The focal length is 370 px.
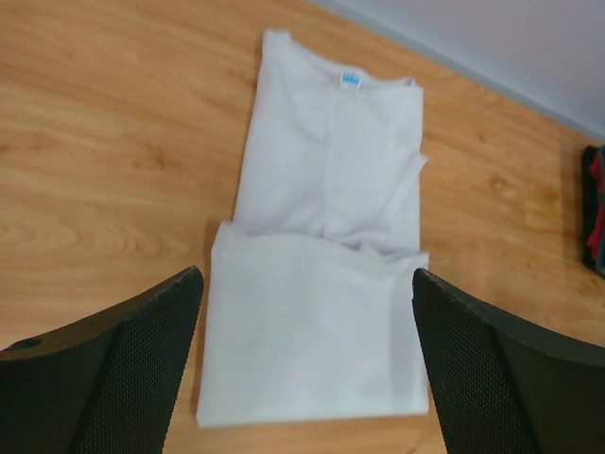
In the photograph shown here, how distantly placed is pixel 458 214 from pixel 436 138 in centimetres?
10.6

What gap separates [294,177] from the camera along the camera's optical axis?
0.391 meters

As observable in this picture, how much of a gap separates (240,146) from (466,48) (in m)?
0.382

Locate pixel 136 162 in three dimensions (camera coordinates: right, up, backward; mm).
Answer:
(-154, 60, -329)

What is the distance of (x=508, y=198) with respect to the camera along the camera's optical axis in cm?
53.5

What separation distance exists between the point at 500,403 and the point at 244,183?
0.316 m

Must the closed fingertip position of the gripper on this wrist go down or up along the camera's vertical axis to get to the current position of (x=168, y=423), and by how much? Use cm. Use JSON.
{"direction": "down", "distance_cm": 4.0}

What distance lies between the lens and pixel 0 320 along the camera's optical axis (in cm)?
26.9

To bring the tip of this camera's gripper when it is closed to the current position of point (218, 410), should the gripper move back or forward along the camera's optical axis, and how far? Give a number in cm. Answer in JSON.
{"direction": "forward", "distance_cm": 15.5}

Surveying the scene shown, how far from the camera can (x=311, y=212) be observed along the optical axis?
38.8 centimetres

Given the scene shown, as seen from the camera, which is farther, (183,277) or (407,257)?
(407,257)

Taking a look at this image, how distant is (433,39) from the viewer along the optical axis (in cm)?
51.7

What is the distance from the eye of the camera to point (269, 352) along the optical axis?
0.335 m

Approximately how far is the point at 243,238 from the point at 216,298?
62 mm

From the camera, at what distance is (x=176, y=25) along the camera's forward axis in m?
0.367

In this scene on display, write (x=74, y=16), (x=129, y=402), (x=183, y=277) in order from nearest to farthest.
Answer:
(x=129, y=402) → (x=183, y=277) → (x=74, y=16)

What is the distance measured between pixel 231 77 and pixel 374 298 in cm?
27.9

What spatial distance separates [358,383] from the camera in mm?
363

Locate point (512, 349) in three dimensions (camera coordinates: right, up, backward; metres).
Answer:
(0.043, -0.025, -0.077)

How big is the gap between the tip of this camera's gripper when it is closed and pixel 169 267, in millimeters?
214

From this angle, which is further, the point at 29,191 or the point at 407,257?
the point at 407,257

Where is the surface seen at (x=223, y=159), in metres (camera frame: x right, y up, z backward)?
(-0.084, 0.069, -0.364)

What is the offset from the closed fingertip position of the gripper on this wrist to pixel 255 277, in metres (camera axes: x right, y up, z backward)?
(-0.050, -0.025, -0.204)

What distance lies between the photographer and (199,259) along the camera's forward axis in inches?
13.28

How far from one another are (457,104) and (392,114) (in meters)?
0.128

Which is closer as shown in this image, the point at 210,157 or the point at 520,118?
the point at 210,157

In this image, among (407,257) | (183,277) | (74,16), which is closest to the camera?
(183,277)
